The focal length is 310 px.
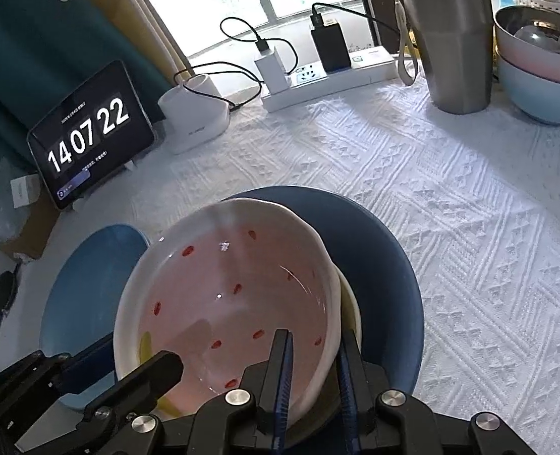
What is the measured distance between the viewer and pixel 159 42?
39.3 centimetres

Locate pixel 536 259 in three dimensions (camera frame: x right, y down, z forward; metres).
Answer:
(0.177, 0.018, 0.160)

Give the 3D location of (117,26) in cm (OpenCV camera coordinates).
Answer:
(-25.5, -31.1, 35.4)

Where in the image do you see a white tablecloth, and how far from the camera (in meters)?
[494,240], 0.184 meters

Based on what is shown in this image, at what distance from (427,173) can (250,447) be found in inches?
9.82

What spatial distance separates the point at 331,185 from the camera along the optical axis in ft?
0.91

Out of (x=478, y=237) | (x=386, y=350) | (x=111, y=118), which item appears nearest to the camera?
(x=386, y=350)

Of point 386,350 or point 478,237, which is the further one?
point 478,237

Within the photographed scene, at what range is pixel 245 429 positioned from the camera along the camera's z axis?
68mm

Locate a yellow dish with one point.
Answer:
(351, 316)

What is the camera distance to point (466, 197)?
21.4cm

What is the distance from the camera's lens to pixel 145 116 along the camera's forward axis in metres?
0.45

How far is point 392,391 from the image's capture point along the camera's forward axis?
7.5cm

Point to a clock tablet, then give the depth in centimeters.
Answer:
[90,134], 44.5 centimeters

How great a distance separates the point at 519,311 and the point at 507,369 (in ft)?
0.13

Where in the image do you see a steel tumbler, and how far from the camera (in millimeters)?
[453,28], 203 millimeters

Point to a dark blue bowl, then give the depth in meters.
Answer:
[383, 270], 0.127 meters

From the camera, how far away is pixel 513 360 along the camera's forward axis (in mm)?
133

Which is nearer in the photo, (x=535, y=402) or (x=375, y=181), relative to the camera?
(x=535, y=402)

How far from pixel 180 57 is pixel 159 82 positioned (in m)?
0.05

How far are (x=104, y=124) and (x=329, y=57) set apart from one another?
14.53 inches

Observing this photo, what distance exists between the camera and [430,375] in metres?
0.15
